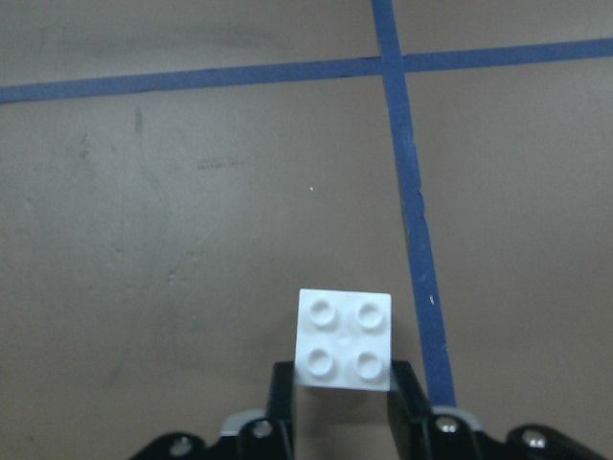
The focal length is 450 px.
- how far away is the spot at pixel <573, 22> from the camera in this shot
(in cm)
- roughly 23.7 cm
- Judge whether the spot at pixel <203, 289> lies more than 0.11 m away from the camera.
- yes
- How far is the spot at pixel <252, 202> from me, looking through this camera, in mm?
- roughly 220 mm
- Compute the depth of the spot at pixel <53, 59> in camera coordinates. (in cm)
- roughly 24.6 cm
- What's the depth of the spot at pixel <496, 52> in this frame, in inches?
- roughly 9.3 in
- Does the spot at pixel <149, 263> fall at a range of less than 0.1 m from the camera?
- no
